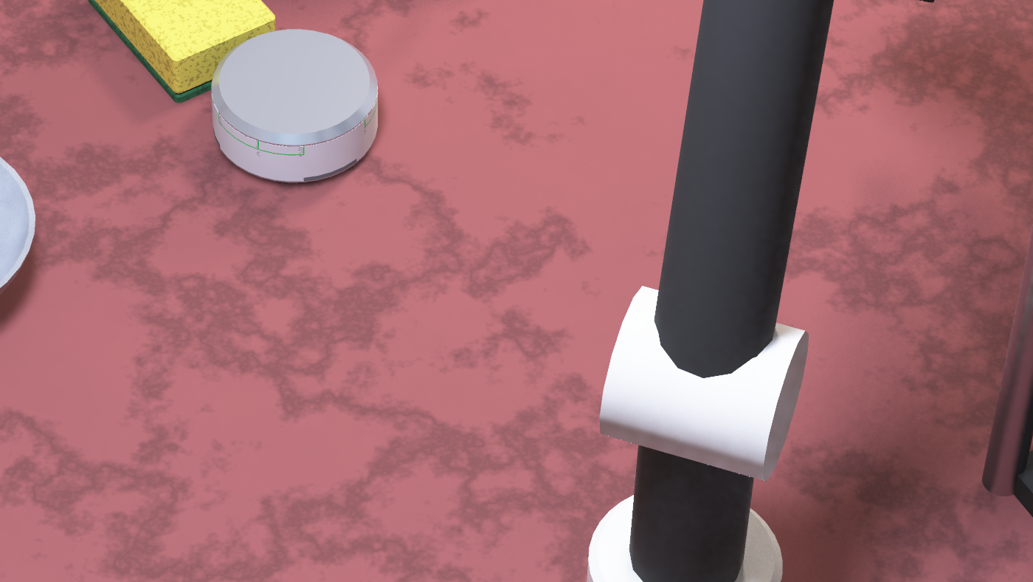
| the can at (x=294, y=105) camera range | 1.8 meters. |
